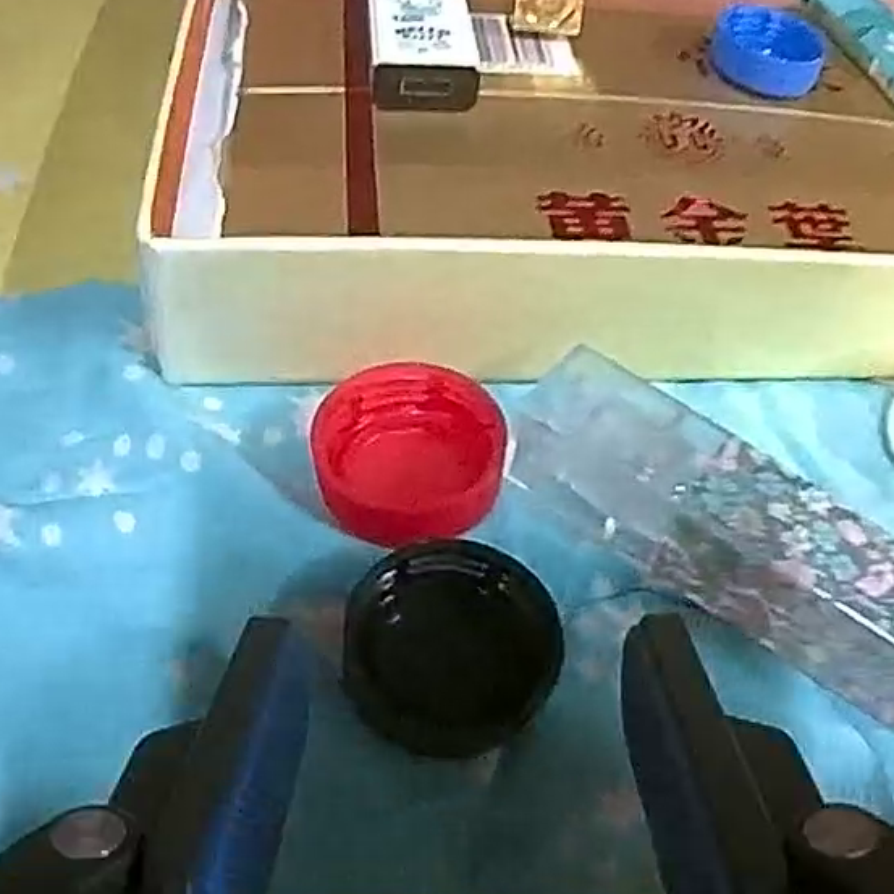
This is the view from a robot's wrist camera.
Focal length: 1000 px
Query: If a depth image from this camera shows near things brighter, would the blue cap at column 767, row 47 appear darker than the black cap at column 451, row 639?
Result: yes
Query: Which way could the blue cap at column 767, row 47 slide in the image and risk hitting the black cap at column 451, row 639, right or left?
Result: left
Query: A laser rangefinder at the camera fires one pulse that strikes both the red cap at column 406, row 442 and the blue cap at column 767, row 47. Does the reflection off the red cap at column 406, row 442 come back later?
Result: no
Query: Using only one horizontal arrow key, which one, left or right, walks a crosshair from the blue cap at column 767, row 47 onto the red cap at column 406, row 442?
Result: left
